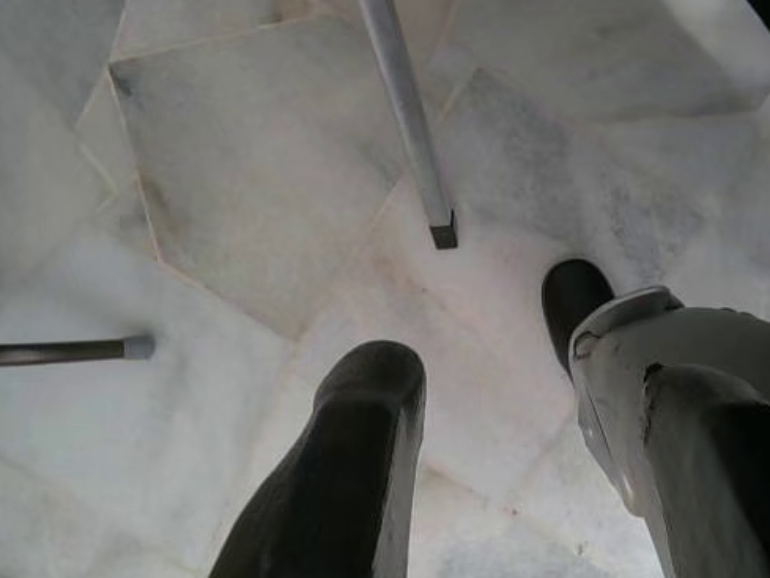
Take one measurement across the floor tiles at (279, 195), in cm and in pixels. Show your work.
Actual size ≈ 28.6 cm
Edges: (239, 34), (309, 314)
Size in pixels = √((309 - 239)² + (314 - 34)²) = 289 px
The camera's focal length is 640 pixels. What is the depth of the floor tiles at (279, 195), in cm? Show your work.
Distance from the camera = focal length × actual size / size in pixels = 640 × 28.6 / 289 = 63.3 cm
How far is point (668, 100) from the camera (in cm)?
60.7
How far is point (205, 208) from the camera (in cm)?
65.1
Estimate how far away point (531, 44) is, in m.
0.611
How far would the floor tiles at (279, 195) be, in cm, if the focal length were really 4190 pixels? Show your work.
Distance from the camera = focal length × actual size / size in pixels = 4190 × 28.6 / 289 = 414.7 cm
